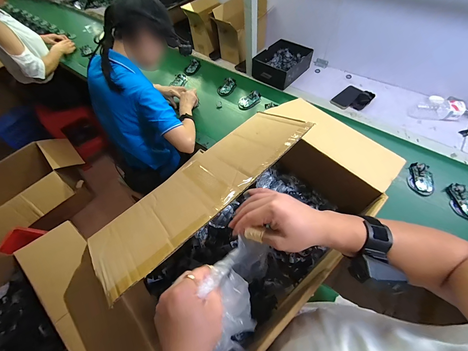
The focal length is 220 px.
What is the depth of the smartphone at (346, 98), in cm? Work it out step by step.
Edges: (336, 106), (357, 88)
Physical size parallel to the image plane ≈ 12.4 cm
Apparent size = √((357 − 336)² + (106 − 88)²) = 28 px
Distance = focal length × physical size ÷ apparent size = 220 × 12.4 ÷ 28 = 97.4 cm
